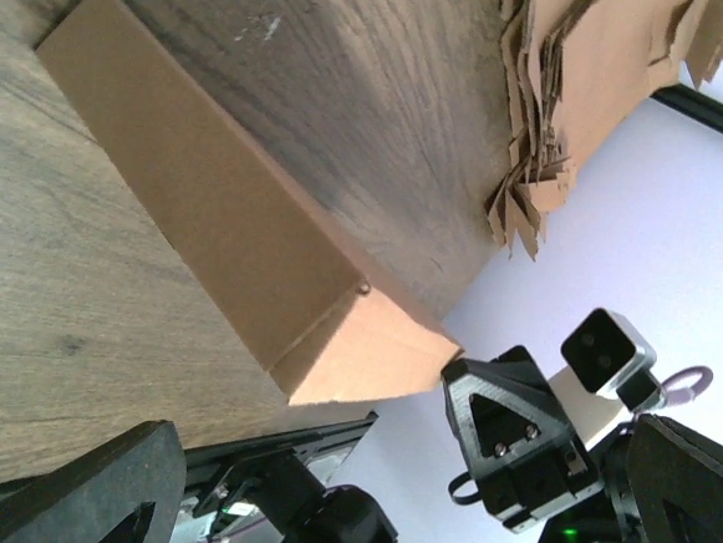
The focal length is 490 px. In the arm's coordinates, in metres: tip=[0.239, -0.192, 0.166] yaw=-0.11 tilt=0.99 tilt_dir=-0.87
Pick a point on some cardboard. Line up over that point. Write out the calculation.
Cardboard: at (325, 319)
Spot straight below the gripper: (183, 237)
Error right in the image ≈ 0.010 m
Error up in the image ≈ -0.006 m
Image right, in the arm's axes = (cos(yaw), sin(yaw)) = (cos(-0.11), sin(-0.11)) = (0.994, -0.110)
Image up, in the arm's axes = (-sin(yaw), cos(yaw)) = (0.110, 0.994)
Move = error right × image right + error up × image up = 0.010 × (0.994, -0.110) + (-0.006) × (0.110, 0.994) = (0.009, -0.007) m
New position = tip + move = (0.239, -0.192) + (0.009, -0.007) = (0.248, -0.199) m
Distance to move = √(0.009² + (-0.007)²) = 0.011 m
Already lined up (within 0.02 m)? 0.011 < 0.02, so yes
